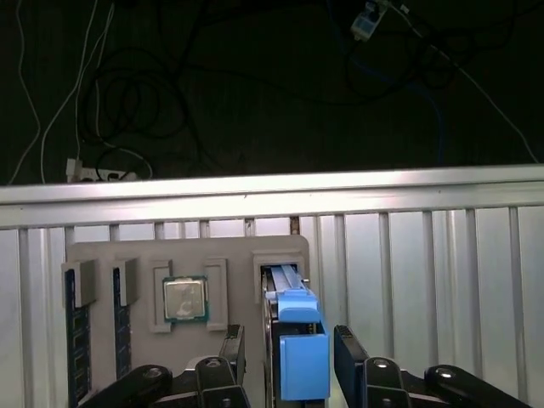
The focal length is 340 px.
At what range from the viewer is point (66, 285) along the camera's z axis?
25.9 cm

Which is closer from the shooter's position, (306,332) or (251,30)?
(306,332)

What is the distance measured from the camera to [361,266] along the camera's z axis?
0.300 m

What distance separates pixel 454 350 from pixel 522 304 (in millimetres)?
75

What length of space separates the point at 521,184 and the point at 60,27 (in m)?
1.402

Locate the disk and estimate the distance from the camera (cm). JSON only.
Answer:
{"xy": [303, 366], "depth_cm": 13.9}

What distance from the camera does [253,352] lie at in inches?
11.31

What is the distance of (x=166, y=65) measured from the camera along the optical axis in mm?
1134

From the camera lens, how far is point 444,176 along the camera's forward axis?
301mm

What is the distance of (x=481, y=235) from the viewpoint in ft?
0.992

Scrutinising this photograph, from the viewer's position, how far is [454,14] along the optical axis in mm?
1145

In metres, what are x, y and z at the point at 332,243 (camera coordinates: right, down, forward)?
(0.054, 0.031, 0.300)

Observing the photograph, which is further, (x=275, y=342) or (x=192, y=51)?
(x=192, y=51)

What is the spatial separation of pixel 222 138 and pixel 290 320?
1.049 meters

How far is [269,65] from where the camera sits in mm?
1135

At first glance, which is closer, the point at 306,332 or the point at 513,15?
the point at 306,332

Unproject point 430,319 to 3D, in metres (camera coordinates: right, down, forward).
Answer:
(0.143, 0.100, 0.300)

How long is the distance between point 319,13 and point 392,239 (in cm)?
108.7
